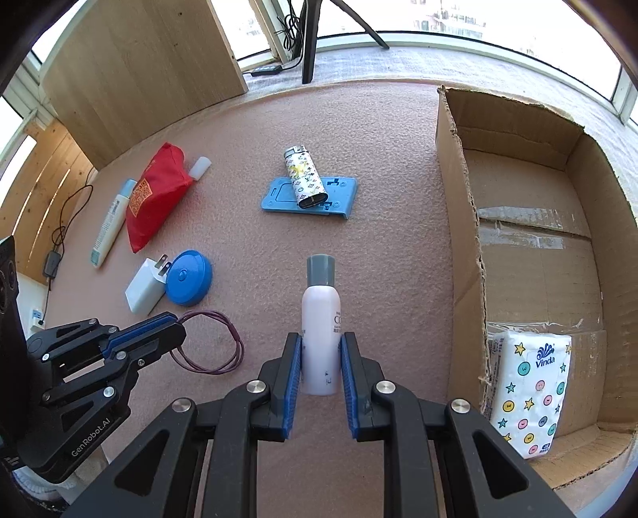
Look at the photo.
what is distance of the cardboard box to the camera 0.116 m
what is distance of the white bottle to the camera 0.115 m
Compared to 0.03 m, is the white bottle wider? Write 1 for yes and 0 for no. 0
